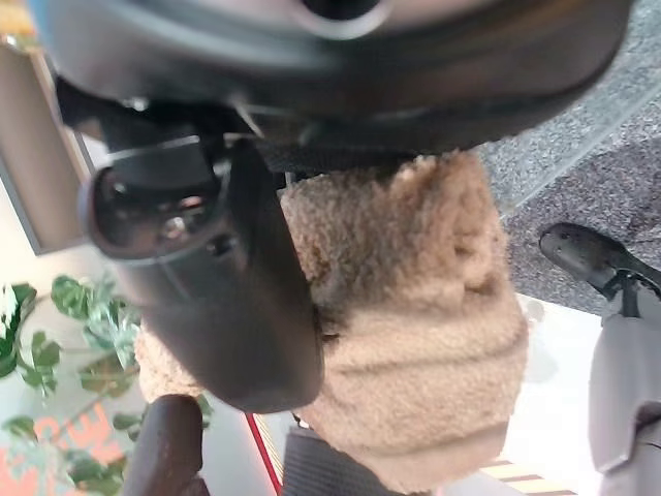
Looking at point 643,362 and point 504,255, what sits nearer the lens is point 504,255.
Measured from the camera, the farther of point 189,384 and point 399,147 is point 189,384.
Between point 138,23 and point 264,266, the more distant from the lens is point 264,266.
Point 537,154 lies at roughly 48.8 centimeters from the camera.
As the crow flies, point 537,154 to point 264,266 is 56.6 centimeters.
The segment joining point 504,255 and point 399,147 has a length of 4.4 centimeters.
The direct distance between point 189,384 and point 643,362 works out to 37.6 centimeters.
